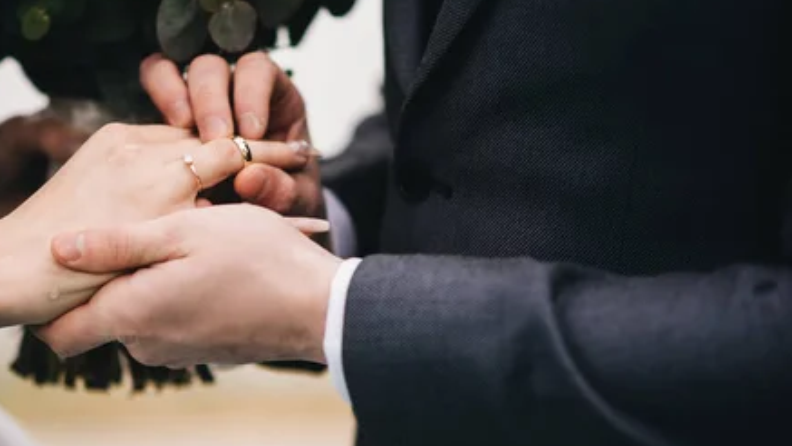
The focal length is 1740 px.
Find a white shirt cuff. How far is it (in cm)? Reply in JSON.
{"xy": [338, 325], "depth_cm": 92.1}
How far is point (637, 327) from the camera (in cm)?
87.8
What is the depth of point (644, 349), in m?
0.874
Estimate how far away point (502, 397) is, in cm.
89.1
